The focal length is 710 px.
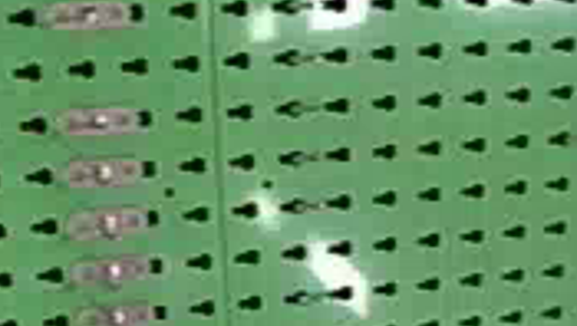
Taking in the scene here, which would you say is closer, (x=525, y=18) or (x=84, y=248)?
(x=84, y=248)

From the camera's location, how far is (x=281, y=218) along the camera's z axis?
0.729m

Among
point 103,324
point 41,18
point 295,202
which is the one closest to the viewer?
point 41,18

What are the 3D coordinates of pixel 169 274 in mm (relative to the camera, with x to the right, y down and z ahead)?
(-121, 114, 709)

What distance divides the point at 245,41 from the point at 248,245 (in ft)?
0.668

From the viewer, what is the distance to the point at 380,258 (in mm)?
760

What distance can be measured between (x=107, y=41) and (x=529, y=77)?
1.423 ft

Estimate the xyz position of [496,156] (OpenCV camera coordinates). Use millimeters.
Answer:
(218, -5, 775)

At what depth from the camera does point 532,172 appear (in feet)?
2.582

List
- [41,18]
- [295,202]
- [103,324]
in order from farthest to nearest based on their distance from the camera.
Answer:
[295,202], [103,324], [41,18]

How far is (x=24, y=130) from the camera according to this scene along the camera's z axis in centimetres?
67.6

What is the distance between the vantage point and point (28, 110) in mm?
658

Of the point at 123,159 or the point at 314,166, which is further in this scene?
the point at 314,166

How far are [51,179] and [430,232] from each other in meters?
0.398

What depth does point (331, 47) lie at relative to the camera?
0.714m

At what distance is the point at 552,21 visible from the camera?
768 millimetres

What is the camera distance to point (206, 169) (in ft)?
2.310

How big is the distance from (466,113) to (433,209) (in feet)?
0.344

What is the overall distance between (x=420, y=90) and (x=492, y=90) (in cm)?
8.0

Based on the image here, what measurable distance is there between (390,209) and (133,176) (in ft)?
0.882

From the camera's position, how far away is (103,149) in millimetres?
679

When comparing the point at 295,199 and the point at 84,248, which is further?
the point at 295,199

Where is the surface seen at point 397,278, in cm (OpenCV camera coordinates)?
(11.5, 12.5, 76.8)
